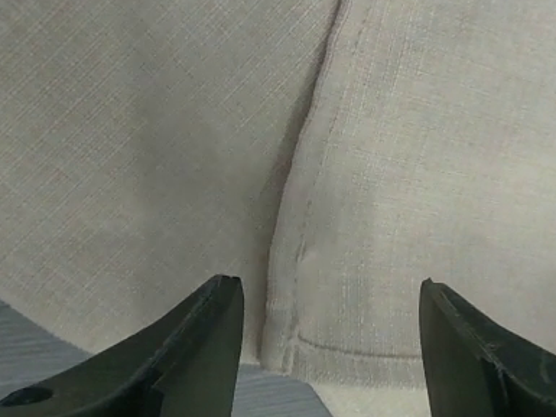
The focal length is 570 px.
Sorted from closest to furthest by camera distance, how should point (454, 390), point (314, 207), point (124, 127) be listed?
point (454, 390) → point (124, 127) → point (314, 207)

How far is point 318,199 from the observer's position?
17.5cm

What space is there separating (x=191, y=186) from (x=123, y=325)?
46 mm

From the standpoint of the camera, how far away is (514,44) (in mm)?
177

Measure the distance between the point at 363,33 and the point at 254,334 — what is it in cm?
9.9

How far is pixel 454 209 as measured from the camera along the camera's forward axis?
19.1 cm

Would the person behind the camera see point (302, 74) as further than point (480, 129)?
No

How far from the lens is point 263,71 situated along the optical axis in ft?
0.520

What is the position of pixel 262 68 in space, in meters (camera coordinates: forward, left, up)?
(0.158, 0.004, 0.038)

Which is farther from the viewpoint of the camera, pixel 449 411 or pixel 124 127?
pixel 124 127

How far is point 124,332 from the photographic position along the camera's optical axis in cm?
17.2

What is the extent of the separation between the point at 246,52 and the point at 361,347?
0.108 metres

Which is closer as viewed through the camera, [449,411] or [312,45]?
[449,411]

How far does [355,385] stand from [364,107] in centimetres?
10.1

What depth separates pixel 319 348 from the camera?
193 mm

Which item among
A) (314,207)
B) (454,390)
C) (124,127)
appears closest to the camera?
(454,390)

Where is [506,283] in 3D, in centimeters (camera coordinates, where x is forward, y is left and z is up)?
(20.8, -8.7, -2.9)

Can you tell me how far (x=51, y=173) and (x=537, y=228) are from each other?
0.541ft

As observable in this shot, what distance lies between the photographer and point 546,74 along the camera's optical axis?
0.604 ft

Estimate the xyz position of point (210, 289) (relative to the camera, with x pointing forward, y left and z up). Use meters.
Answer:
(0.135, 0.016, -0.019)

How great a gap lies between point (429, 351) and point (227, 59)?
0.092 m

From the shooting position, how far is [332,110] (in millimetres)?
168

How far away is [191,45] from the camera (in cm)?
15.2
